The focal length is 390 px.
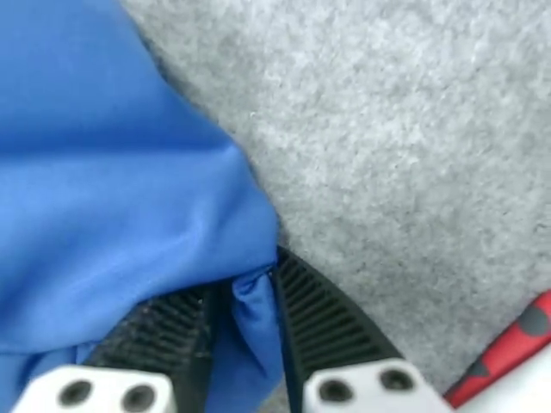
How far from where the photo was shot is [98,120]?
0.295ft

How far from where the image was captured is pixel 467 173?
0.358 ft

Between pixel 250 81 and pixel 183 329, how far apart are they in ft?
0.21

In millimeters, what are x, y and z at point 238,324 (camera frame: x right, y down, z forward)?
(-9, 36, 113)

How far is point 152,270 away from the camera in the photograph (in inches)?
3.88

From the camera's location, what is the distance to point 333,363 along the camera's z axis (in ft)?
0.28

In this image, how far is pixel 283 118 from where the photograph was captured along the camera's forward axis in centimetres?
10.5

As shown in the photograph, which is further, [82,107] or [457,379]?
[457,379]

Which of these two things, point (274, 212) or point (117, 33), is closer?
point (117, 33)

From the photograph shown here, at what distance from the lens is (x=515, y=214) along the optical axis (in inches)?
4.45

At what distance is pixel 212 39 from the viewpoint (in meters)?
0.10

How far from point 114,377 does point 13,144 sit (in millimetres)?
57

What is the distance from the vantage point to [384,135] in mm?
106

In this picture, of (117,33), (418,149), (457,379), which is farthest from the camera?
(457,379)

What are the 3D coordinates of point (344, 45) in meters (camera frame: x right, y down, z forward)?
(0.019, -0.039, 0.099)

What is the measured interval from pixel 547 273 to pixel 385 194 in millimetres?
57

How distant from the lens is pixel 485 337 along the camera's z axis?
0.417 ft

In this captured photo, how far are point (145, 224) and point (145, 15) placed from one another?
0.170 ft

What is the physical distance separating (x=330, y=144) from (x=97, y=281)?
7.1 centimetres

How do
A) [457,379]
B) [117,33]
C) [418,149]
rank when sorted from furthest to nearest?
[457,379], [418,149], [117,33]

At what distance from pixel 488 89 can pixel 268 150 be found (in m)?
0.06

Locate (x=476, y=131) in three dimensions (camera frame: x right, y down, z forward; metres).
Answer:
(0.055, -0.019, 0.105)

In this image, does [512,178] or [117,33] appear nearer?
[117,33]
